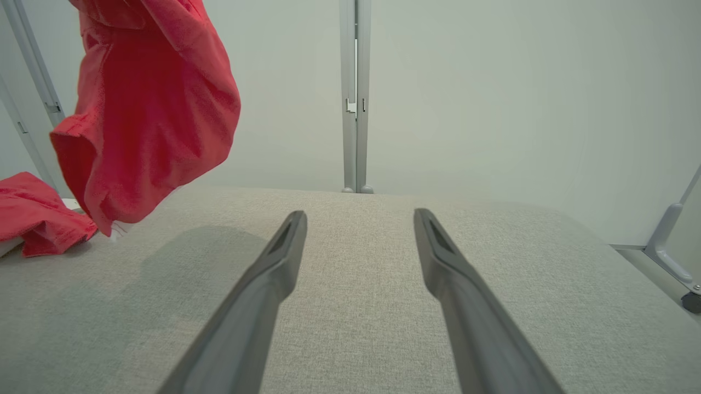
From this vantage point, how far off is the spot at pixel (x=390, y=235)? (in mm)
364 millimeters.
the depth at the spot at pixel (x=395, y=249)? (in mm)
336 millimeters.
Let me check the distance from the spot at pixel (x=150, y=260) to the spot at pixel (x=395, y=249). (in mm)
295 millimeters.
